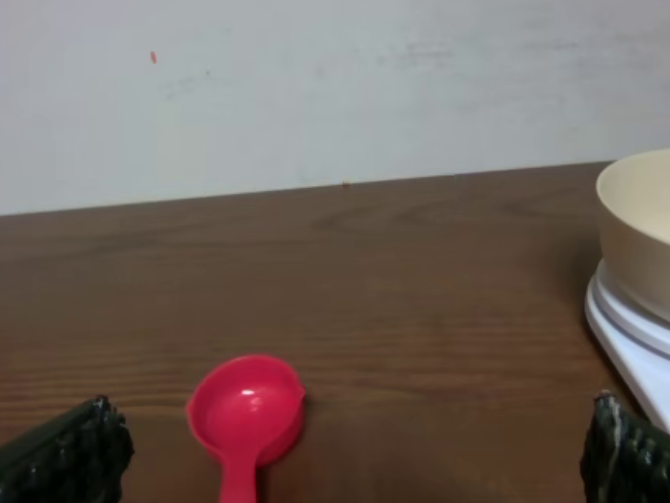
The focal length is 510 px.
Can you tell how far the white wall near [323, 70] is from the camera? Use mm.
553

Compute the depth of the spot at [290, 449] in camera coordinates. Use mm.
290

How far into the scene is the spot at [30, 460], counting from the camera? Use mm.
74

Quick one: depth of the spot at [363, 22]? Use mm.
529

